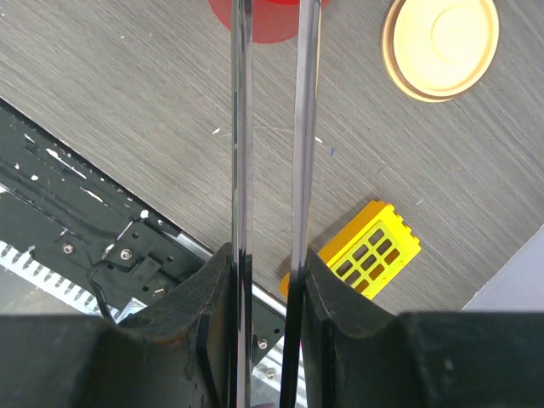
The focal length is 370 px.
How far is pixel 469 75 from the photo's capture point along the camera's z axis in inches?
13.94

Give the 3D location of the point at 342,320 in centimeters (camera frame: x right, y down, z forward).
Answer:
(1.4, 2.3, 7.2)

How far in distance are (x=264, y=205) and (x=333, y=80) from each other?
0.138 meters

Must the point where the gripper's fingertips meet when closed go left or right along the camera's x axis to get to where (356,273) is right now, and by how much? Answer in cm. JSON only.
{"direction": "right", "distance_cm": 8.5}

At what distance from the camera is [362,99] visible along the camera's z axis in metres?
0.359

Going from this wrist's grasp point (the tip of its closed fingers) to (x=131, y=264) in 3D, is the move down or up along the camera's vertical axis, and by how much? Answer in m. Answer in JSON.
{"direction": "down", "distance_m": 0.040}

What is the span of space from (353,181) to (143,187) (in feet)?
0.685

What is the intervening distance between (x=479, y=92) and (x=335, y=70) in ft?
0.509

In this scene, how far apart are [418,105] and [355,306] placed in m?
0.336

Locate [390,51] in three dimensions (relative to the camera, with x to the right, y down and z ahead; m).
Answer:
(0.111, -0.142, 0.342)

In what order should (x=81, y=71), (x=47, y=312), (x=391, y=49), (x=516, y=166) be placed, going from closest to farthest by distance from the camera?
(x=81, y=71)
(x=391, y=49)
(x=47, y=312)
(x=516, y=166)

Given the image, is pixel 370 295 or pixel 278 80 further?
pixel 370 295

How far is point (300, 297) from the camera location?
0.362 feet

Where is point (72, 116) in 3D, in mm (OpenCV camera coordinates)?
(-177, -77, 328)

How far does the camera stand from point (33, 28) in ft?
1.006

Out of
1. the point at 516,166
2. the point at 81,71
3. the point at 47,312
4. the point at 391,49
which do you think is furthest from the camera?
the point at 516,166

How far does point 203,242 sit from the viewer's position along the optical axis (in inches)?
14.72

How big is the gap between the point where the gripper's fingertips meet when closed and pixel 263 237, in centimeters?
23.4

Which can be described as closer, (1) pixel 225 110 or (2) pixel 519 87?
(1) pixel 225 110

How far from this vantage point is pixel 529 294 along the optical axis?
0.408 m

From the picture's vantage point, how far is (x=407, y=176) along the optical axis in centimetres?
38.6

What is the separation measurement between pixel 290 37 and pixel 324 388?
12.88 inches

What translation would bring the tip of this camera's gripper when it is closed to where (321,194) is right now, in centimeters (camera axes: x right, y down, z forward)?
(5.3, -3.0, 22.9)

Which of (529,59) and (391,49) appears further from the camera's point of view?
(529,59)

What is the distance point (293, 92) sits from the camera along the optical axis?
349 millimetres

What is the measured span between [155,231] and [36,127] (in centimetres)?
13.8

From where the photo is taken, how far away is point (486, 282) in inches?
17.18
